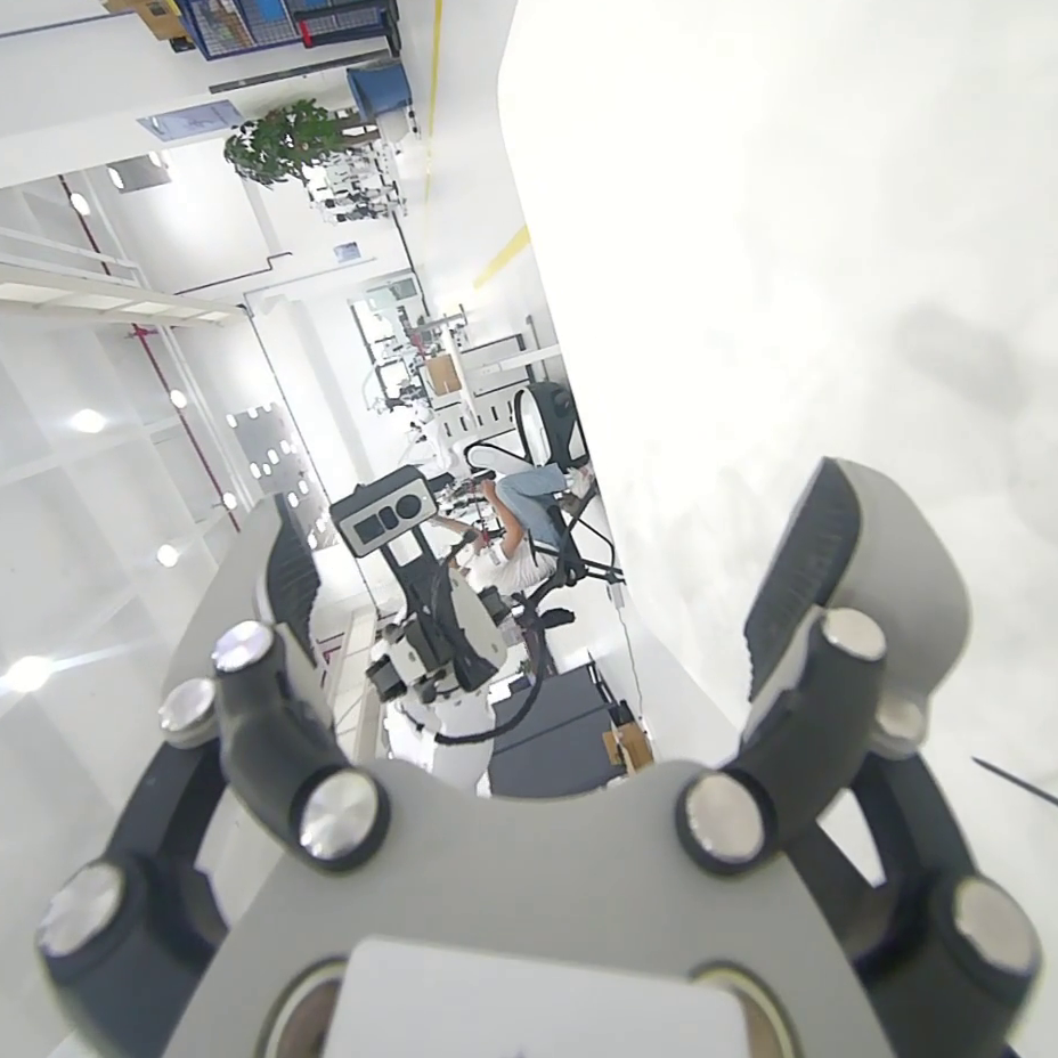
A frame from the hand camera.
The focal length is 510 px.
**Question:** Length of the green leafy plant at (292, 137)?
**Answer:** Somewhere around 113.0 cm.

